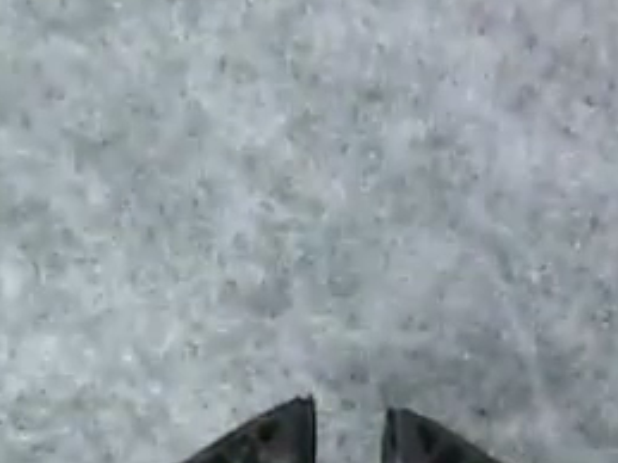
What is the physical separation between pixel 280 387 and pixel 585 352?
0.131ft

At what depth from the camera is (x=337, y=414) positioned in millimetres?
137

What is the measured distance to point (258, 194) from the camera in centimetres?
14.2

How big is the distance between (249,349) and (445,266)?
1.08 inches

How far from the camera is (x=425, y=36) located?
146 millimetres

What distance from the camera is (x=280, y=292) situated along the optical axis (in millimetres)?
140

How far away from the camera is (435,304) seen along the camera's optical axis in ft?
0.455

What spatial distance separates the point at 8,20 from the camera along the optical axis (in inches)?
5.79

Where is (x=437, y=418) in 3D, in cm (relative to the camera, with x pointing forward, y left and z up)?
(13.5, -1.6, -2.4)

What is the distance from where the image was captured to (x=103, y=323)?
0.458 ft

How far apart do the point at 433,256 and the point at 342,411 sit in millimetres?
23

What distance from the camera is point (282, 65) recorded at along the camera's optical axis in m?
0.145

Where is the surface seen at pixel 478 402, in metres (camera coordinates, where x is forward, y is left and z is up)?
(0.137, -0.022, -0.022)

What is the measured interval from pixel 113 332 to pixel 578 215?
6.2 centimetres

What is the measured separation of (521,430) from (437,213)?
0.030 m

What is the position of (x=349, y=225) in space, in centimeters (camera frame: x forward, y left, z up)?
(14.1, -0.5, 0.1)

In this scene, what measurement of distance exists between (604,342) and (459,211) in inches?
1.02

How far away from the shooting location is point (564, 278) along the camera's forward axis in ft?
0.457
